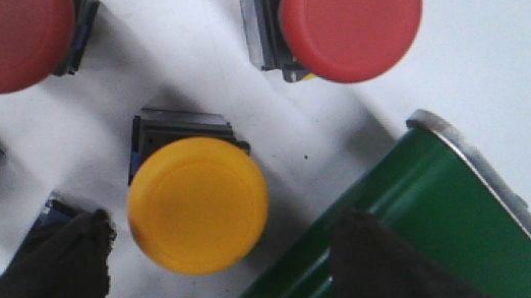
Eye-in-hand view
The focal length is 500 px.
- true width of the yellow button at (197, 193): 3.7 centimetres
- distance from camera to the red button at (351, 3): 12.9 centimetres
